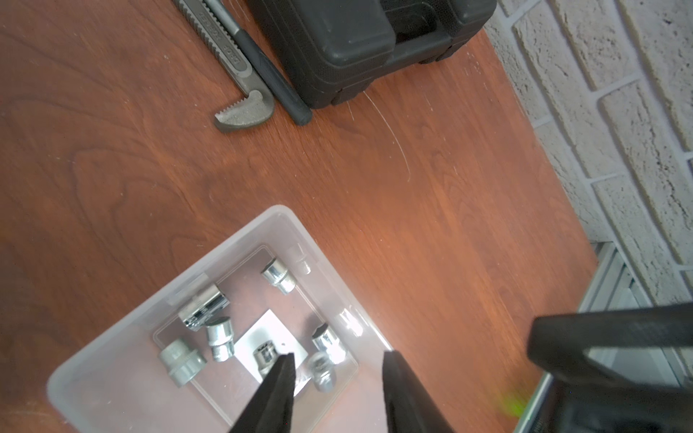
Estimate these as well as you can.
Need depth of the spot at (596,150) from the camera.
37.3 cm.
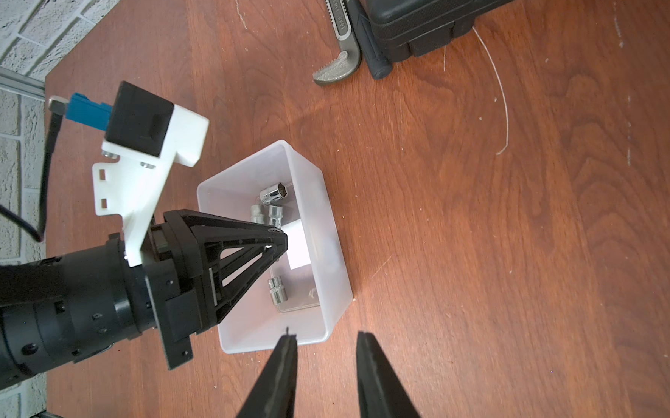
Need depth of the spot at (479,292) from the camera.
20.6 cm.
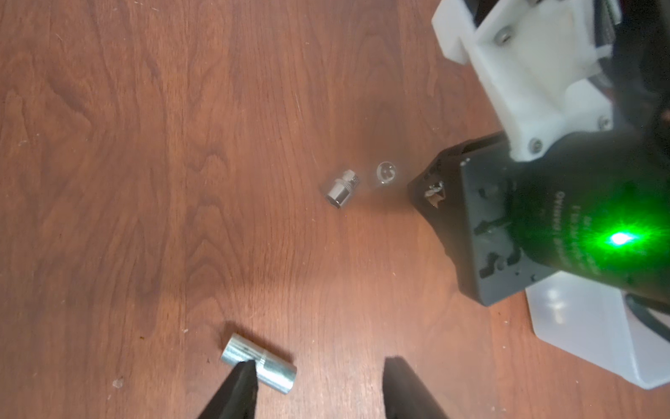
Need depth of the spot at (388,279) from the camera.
21.9 cm.
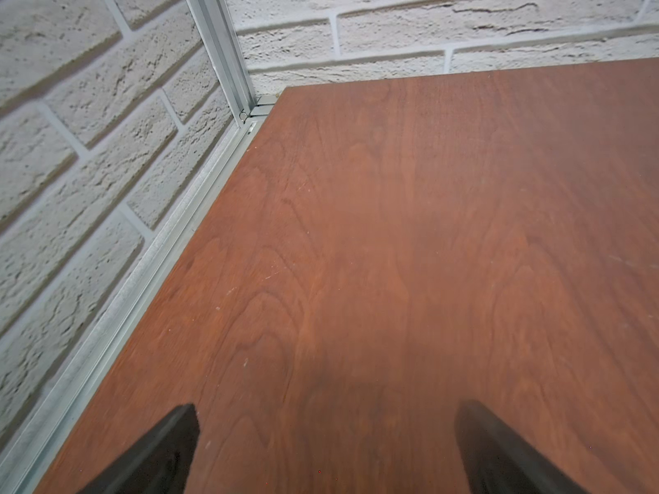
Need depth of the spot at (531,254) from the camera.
18.6 cm.
